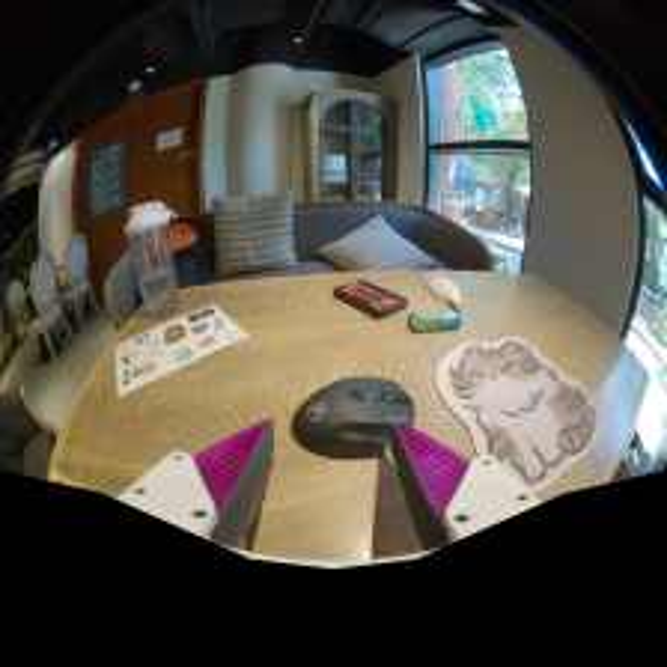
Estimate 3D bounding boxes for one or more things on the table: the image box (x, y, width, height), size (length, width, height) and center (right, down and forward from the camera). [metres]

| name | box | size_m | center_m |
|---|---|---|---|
| black computer mouse | [292, 378, 122, 81] | [0.113, 0.061, 0.039] | [0.020, 0.079, 0.225] |

